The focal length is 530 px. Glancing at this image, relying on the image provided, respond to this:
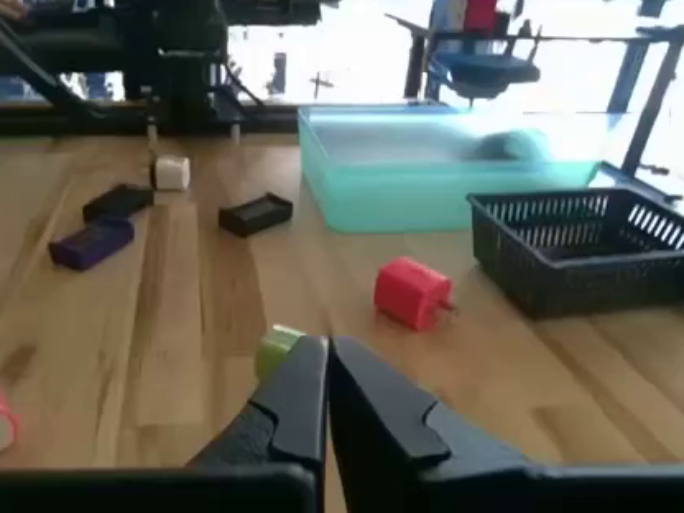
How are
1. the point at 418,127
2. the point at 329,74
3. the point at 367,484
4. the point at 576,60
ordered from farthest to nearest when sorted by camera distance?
the point at 576,60
the point at 329,74
the point at 418,127
the point at 367,484

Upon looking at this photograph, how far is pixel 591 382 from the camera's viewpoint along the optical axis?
1.109 feet

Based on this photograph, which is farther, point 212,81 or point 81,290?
point 212,81

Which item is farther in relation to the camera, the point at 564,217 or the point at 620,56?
the point at 620,56

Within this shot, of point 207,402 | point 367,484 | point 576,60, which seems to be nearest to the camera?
point 367,484

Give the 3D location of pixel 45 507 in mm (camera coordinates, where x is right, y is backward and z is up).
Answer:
(-20, -33, -17)

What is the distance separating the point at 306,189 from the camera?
0.557 metres

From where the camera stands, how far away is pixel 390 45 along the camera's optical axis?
2.972 meters

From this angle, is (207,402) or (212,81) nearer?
(207,402)

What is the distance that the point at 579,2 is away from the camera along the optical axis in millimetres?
3624

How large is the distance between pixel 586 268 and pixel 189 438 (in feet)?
0.864

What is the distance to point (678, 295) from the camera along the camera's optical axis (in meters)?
0.410

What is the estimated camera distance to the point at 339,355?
0.093m

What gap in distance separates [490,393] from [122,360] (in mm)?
219

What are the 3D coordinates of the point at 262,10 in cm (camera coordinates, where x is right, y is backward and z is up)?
(-7.8, -51.2, 23.8)

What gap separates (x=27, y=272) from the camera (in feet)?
1.242

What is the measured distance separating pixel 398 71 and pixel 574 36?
87.8 cm

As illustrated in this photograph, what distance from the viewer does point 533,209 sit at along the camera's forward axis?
1.486 feet

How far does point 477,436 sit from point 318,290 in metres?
0.333

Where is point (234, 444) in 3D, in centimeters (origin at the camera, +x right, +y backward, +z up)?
(-1.3, -6.2, -2.2)

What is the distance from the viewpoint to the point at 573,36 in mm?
2800

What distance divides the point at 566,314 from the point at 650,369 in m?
0.060

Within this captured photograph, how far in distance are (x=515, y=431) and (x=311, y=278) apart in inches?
7.15
